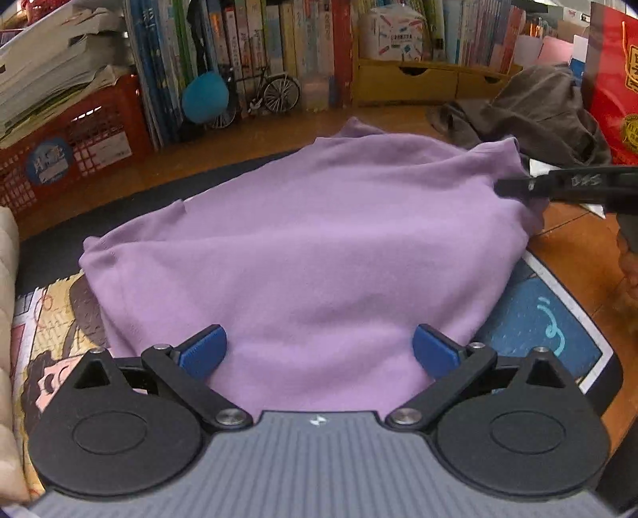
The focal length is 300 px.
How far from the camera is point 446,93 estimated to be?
0.522 meters

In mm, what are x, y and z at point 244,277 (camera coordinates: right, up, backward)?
(-45, -10, -174)

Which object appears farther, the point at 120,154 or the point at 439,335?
the point at 120,154

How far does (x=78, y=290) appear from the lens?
0.196 m

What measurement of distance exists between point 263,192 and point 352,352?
17.8 centimetres

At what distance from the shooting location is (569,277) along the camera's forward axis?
0.190 metres

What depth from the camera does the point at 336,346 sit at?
0.489 ft

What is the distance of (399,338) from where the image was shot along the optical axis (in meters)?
0.151

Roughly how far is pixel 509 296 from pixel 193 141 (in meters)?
0.458

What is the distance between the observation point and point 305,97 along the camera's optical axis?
0.461m

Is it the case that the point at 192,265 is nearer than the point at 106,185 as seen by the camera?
Yes

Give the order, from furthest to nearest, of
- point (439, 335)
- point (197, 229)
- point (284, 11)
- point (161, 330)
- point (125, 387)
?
1. point (284, 11)
2. point (197, 229)
3. point (161, 330)
4. point (439, 335)
5. point (125, 387)

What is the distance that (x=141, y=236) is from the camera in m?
0.215

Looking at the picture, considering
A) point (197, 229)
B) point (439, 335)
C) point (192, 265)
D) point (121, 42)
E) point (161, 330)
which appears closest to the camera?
point (439, 335)

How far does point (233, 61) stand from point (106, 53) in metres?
0.212

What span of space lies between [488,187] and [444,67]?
17.76 inches

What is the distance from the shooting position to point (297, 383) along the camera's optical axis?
136 millimetres

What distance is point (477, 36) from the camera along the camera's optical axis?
47.1 cm

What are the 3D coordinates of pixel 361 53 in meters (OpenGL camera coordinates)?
(0.074, 0.381, -0.447)

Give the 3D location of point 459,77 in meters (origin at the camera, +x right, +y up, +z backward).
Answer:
(0.302, 0.400, -0.505)

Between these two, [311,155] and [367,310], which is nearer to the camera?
[367,310]

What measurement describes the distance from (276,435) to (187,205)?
245 millimetres

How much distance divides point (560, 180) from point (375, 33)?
17.37 inches
